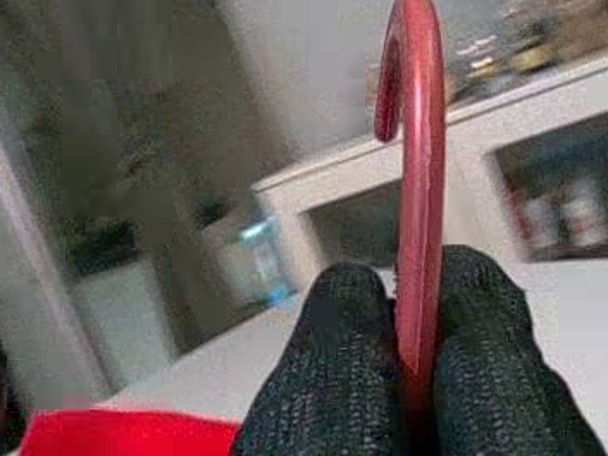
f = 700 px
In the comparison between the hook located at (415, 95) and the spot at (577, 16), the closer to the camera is the hook located at (415, 95).
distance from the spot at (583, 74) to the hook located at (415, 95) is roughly 108 cm
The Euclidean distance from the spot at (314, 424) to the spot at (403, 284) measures 2 cm.
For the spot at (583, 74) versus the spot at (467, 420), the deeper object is the spot at (583, 74).
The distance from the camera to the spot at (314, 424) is 6 cm.
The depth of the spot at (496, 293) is 8 cm.
